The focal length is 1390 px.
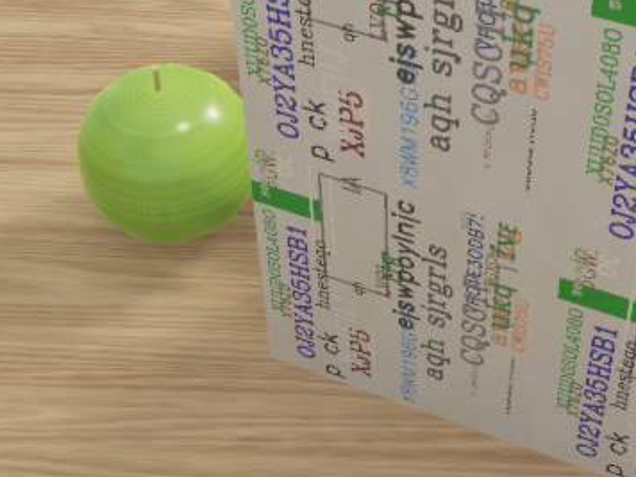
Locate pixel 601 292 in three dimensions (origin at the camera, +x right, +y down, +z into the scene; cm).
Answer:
(8.7, 1.7, 42.4)

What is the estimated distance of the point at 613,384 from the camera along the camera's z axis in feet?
1.481

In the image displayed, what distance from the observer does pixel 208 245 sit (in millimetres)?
577

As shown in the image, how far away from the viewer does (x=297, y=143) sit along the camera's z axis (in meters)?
0.443

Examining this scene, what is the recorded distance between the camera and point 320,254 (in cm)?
47.6

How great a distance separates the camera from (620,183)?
1.282ft

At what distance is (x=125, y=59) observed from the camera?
665 mm

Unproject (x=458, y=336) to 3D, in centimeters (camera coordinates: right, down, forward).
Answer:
(4.8, 3.4, 47.2)

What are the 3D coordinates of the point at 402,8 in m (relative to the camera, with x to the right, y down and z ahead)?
(0.024, -0.064, 0.384)

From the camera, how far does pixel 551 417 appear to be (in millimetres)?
478

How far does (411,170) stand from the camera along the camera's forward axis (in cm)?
42.7

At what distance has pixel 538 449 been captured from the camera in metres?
0.494
